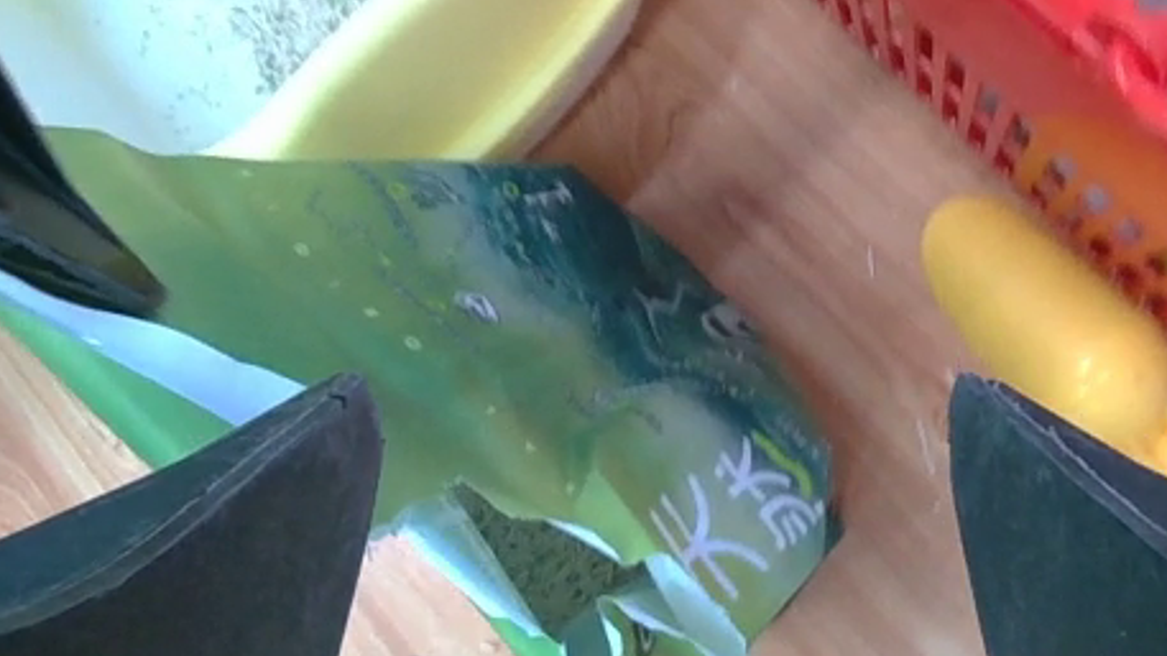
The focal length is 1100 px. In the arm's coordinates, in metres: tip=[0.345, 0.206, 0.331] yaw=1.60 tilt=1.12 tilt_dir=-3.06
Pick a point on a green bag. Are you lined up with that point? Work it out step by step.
Green bag: at (603, 468)
Where the gripper would land, going straight down: (711, 465)
Error right in the image: about -0.024 m
Error up in the image: about -0.002 m
Image right, in the arm's axes = (cos(yaw), sin(yaw)) = (cos(1.60), sin(1.60)) = (-0.029, 1.000)
Image up, in the arm's axes = (-sin(yaw), cos(yaw)) = (-1.000, -0.029)
Move = error right * image right + error up * image up = -0.024 * (-0.029, 1.000) + (-0.002) * (-1.000, -0.029) = (0.003, -0.024) m
New position = tip + move = (0.345, 0.206) + (0.003, -0.024) = (0.348, 0.182) m
Length of the move = sqrt(0.003^2 + (-0.024)^2) = 0.024 m
Lined up (within 0.02 m)? 0.024 >= 0.02, so no
